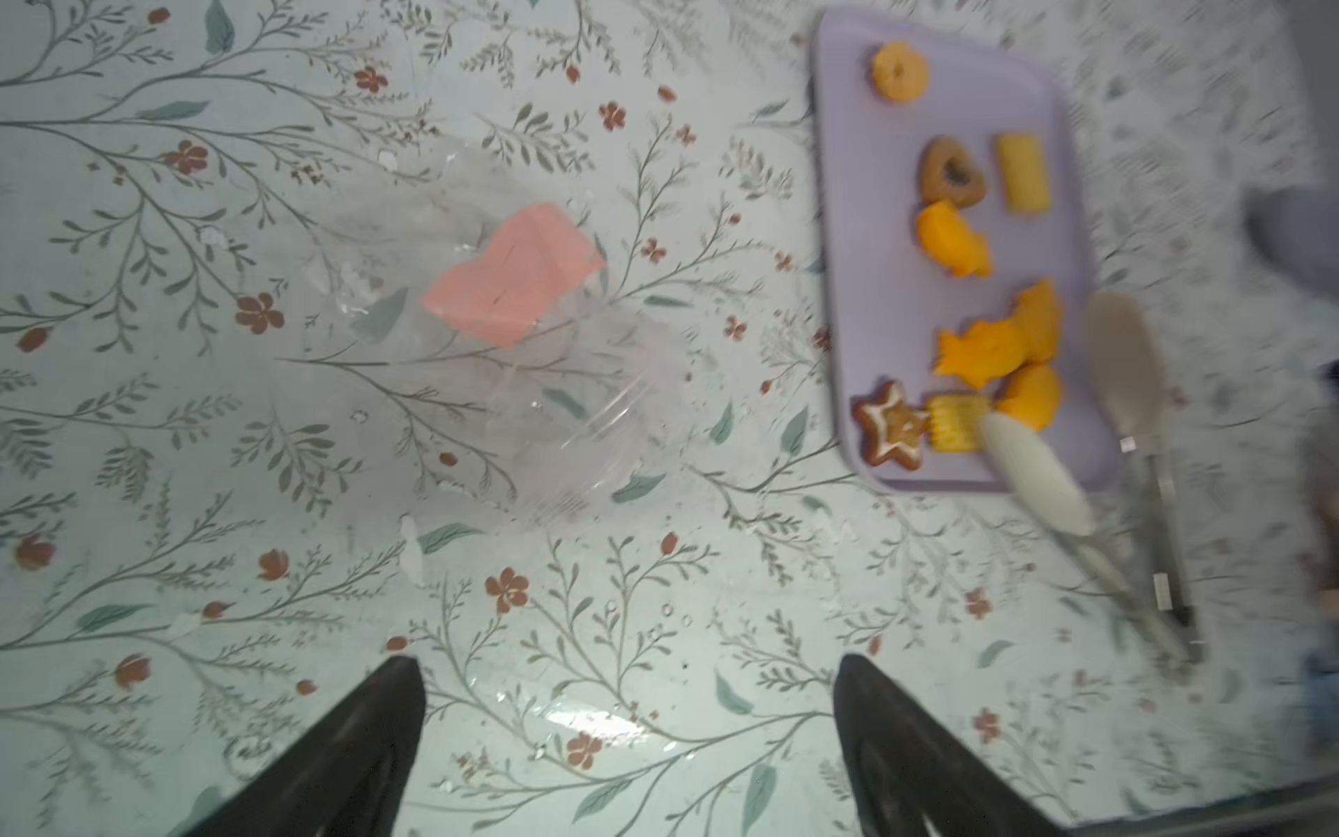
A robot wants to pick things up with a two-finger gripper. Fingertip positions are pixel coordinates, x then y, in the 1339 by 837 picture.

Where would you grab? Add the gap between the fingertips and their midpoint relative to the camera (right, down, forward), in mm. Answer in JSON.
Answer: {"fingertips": [[861, 48], [921, 116]], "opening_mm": 60, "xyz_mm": [174, -213, 320]}

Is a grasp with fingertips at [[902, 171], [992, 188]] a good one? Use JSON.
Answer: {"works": true}

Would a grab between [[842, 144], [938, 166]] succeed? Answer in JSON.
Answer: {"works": false, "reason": "slips"}

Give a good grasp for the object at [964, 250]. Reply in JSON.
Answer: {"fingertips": [[901, 188], [992, 183]]}

